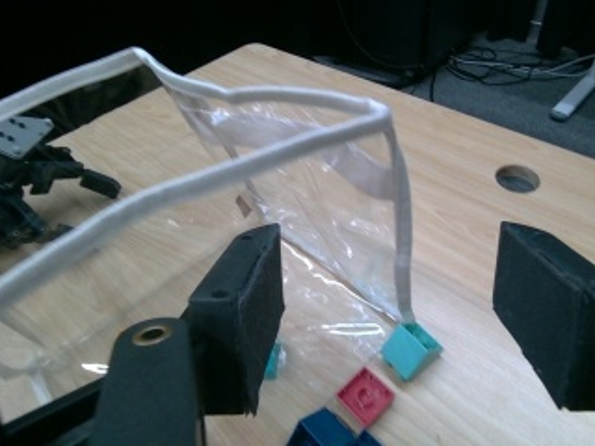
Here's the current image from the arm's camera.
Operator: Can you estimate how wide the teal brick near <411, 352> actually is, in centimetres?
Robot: About 4.1 cm, judging by the image.
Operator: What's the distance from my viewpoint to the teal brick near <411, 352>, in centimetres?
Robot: 30.1 cm.
